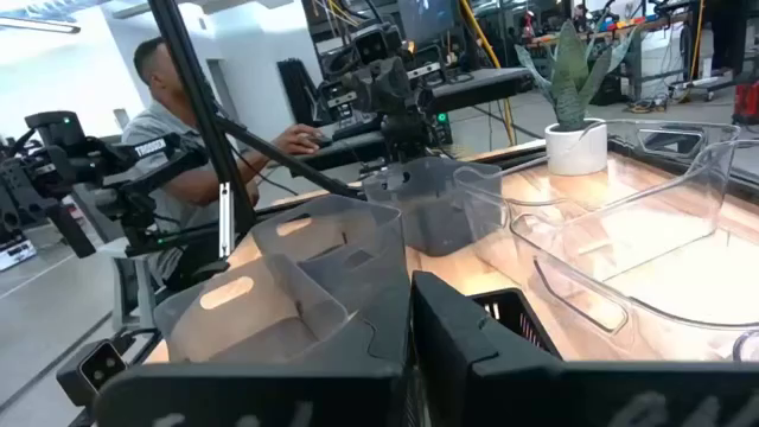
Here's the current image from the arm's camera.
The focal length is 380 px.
**Question:** Should the gripper go up or down in the onboard camera view so it's aimed squarely at the black basket at pixel [504, 303]?
**Answer:** down

**Question:** How far forward along the tool axis does the black basket at pixel [504, 303] sit relative to the gripper's fingertips? [centimeters]
**Answer:** 17.2

**Question:** Identify whether the black basket at pixel [504, 303] is left or right of the gripper in the image.
**Answer:** right

